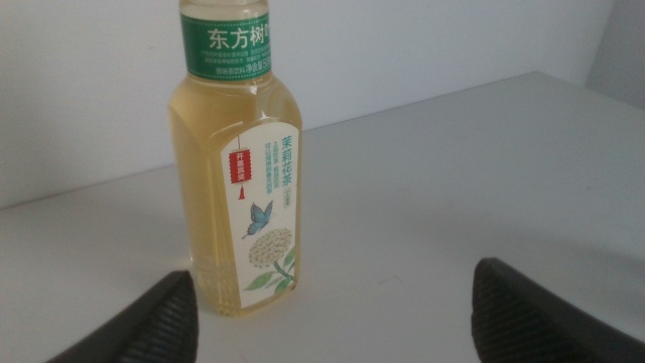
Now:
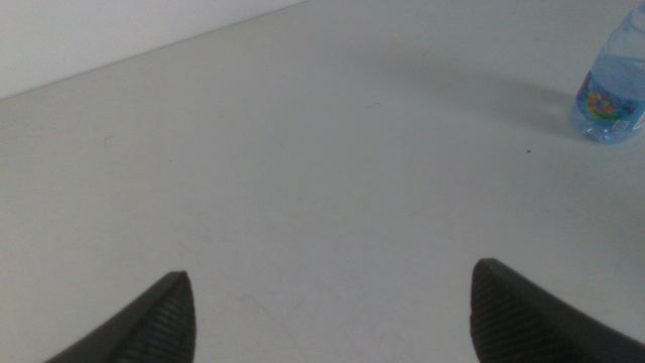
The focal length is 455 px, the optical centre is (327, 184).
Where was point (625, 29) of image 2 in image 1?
out of view
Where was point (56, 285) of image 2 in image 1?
out of view
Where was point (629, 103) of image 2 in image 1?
out of view
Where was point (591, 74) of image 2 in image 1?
out of view
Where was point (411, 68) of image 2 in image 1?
[435, 217]
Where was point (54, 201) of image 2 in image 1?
out of view
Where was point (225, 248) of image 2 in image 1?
out of view
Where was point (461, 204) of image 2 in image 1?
out of view
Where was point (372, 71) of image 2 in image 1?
[382, 219]
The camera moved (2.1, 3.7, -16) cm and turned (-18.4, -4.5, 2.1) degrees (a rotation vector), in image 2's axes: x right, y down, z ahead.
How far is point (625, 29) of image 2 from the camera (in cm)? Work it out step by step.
In image 1: out of view, so can't triangulate
Estimated depth ≈ 36.9 cm
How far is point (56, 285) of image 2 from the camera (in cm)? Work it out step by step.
In image 1: out of view, so can't triangulate
Estimated depth ≈ 35.8 cm
